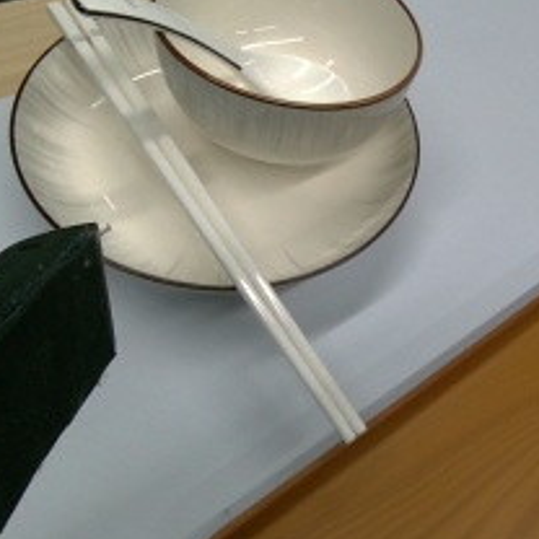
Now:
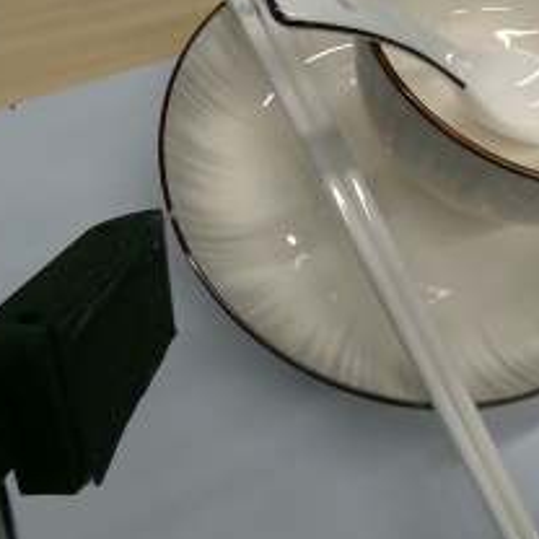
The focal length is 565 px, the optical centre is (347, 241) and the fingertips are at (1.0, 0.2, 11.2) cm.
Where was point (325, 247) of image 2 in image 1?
[158, 207]
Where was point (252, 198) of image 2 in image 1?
[97, 178]
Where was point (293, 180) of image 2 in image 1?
[130, 164]
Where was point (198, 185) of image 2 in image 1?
[50, 168]
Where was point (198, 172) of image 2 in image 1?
[49, 159]
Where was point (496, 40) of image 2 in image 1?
[272, 49]
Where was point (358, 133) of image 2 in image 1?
[181, 128]
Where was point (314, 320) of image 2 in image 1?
[154, 251]
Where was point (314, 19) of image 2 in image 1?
[107, 10]
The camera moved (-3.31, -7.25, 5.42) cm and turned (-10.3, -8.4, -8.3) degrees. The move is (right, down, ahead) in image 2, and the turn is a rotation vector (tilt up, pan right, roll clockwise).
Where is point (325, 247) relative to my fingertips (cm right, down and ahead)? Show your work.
Same point in image 1: (158, 207)
Lens distortion: small
With the camera's turn undone = (158, 207) rotated by (10.3, 8.4, 8.3) degrees = (256, 85)
Disparity in y = 85 - 247 = -162 px
Pixels from centre = 85 - 241 = -156 px
Depth = (focal length * move down - pixels from centre * move ahead) / disparity = (565 * (-7.25) - (-156) * 5.42) / (-162) = (-4096.25 - (-845.52)) / (-162) = -3250.73 / (-162) = 20.1 cm
Right of the camera = (x - centre x) * depth / focal length = (325 - 347) * 20.1 / 565 = -0.8 cm
Down from the camera = (y - centre y) * depth / focal length = (247 - 241) * 20.1 / 565 = 0.2 cm
Offset = (right, down, depth) - fingertips = (-0.8, 0.2, 20.1) - (1.0, 0.2, 11.2) = (-1.8, 0.0, 8.9) cm
Is that point where the fingertips would close? no
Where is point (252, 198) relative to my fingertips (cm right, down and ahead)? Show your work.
Same point in image 1: (97, 178)
Lens distortion: small
With the camera's turn undone = (97, 178) rotated by (10.3, 8.4, 8.3) degrees = (201, 48)
Disparity in y = 48 - 198 = -150 px
Pixels from centre = 48 - 241 = -193 px
Depth = (focal length * move down - pixels from centre * move ahead) / disparity = (565 * (-7.25) - (-193) * 5.42) / (-150) = (-4096.25 - (-1046.06)) / (-150) = -3050.19 / (-150) = 20.3 cm
Right of the camera = (x - centre x) * depth / focal length = (252 - 347) * 20.3 / 565 = -3.4 cm
Down from the camera = (y - centre y) * depth / focal length = (198 - 241) * 20.3 / 565 = -1.5 cm
Offset = (right, down, depth) - fingertips = (-3.4, -1.5, 20.3) - (1.0, 0.2, 11.2) = (-4.4, -1.7, 9.1) cm
Is that point where the fingertips would close? no
